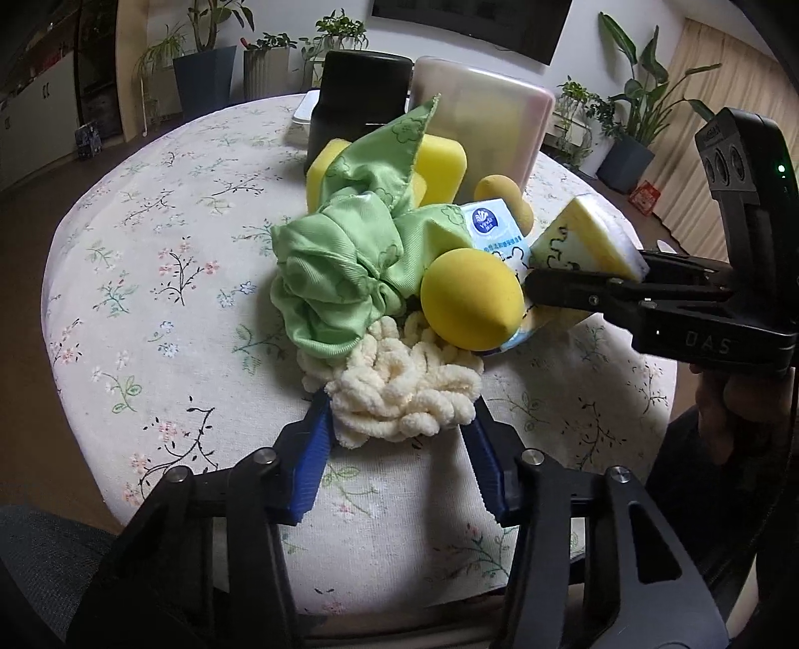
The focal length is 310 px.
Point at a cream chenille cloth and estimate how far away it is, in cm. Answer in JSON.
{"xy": [399, 389], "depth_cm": 9.9}
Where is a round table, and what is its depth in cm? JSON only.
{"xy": [150, 239], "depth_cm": 16.7}
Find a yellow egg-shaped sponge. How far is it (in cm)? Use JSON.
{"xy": [469, 304], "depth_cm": 10.3}
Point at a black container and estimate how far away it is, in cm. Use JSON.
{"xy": [359, 95], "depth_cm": 17.7}
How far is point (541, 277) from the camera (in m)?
0.14
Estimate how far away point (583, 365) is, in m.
0.17
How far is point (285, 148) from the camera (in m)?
0.27
